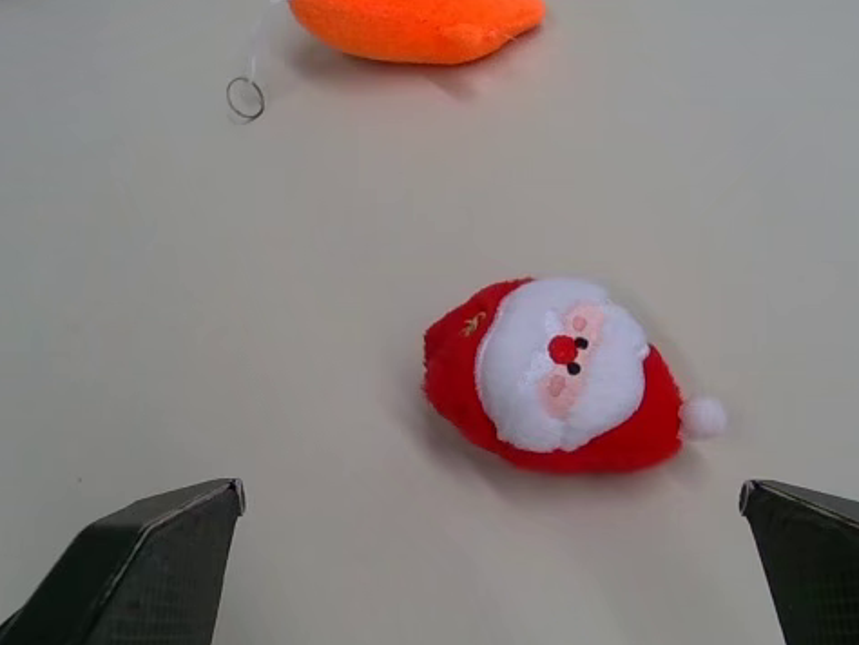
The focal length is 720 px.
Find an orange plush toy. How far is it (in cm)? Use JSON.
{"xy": [408, 29], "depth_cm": 31.5}
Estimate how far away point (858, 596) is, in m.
0.074
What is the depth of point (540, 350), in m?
0.199
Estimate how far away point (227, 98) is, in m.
0.352
